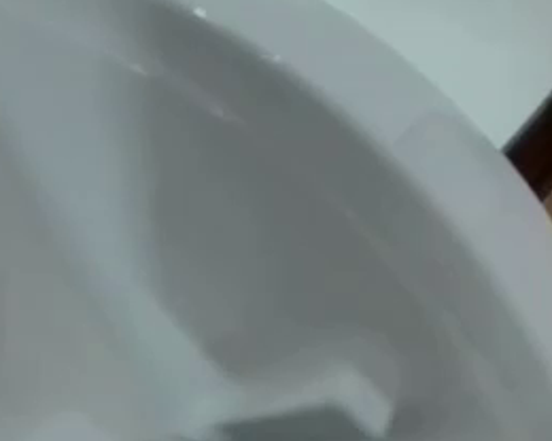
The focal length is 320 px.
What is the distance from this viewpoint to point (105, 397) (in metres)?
0.128

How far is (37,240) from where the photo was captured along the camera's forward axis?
148mm

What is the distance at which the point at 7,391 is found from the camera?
106mm

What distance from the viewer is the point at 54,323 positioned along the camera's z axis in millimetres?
135

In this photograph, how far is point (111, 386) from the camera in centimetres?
13.1

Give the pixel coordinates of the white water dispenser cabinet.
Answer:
[41,206]

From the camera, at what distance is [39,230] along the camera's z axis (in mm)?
150

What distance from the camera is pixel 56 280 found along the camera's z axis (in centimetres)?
14.4

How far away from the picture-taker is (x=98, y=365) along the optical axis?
0.133 m
